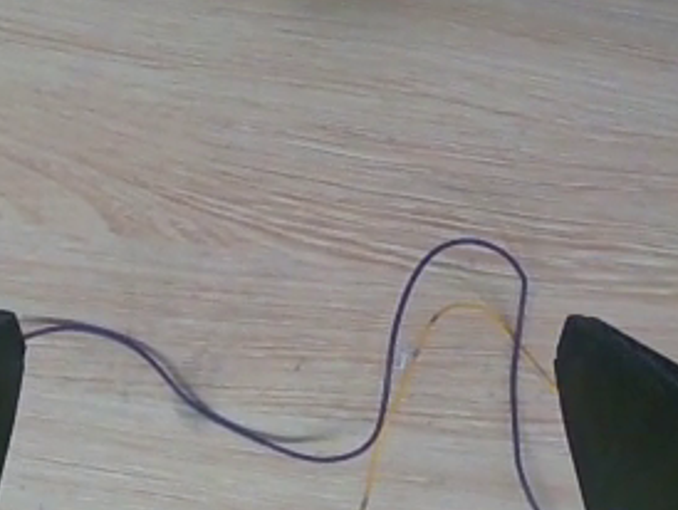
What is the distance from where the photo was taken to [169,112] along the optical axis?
33.1 centimetres

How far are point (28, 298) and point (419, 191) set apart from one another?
5.42 inches

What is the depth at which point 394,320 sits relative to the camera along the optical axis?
1.095 ft

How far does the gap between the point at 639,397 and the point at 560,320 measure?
8.83 inches

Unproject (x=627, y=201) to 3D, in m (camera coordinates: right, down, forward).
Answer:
(0.100, -0.019, 0.340)

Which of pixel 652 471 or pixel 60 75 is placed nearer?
pixel 652 471

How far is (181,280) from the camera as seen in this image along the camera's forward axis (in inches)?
12.99

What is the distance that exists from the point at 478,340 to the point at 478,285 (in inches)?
0.73

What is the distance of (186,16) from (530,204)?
0.445 ft

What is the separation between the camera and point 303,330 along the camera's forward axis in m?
0.332

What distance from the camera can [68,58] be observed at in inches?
12.98

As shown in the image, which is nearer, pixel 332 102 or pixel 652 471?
pixel 652 471

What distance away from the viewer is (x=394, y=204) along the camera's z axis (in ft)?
1.099

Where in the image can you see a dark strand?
(476, 243)

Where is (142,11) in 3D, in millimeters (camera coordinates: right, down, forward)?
(-68, -84, 332)

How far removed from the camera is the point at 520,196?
1.108 ft

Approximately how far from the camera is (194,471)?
32.8 centimetres
